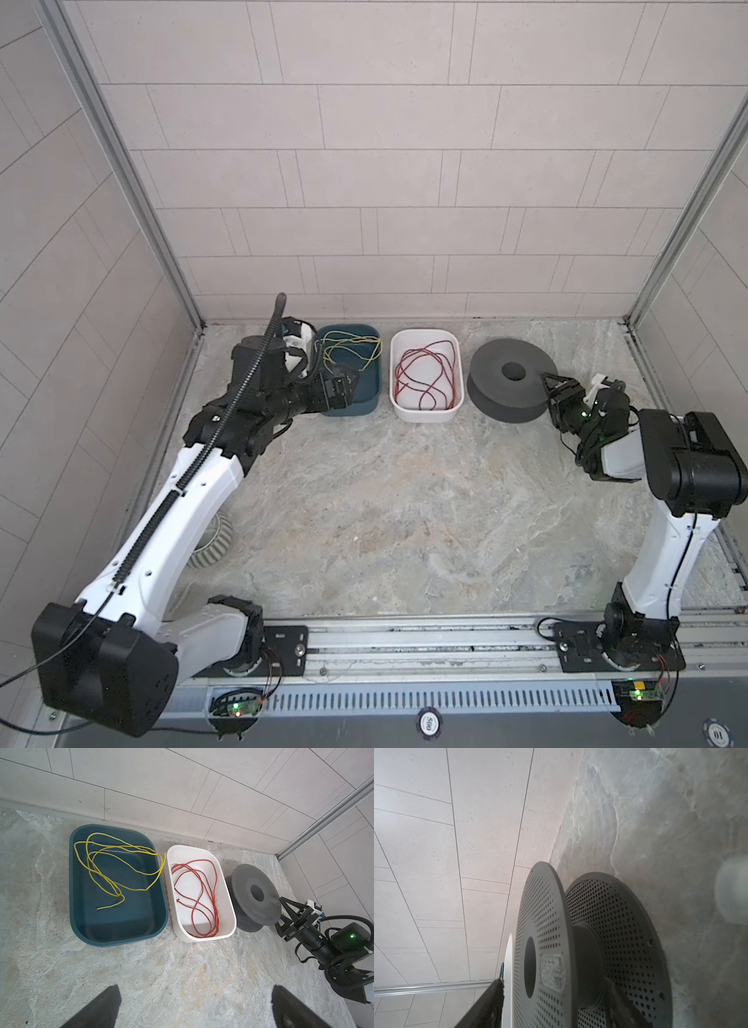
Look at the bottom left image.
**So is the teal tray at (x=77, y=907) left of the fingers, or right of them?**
left

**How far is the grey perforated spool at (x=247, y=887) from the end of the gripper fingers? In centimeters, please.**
42.7 centimeters

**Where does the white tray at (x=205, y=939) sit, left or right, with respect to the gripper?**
right

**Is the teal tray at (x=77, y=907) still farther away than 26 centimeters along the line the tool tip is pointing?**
no

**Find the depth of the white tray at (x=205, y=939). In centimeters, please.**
35.9 centimeters

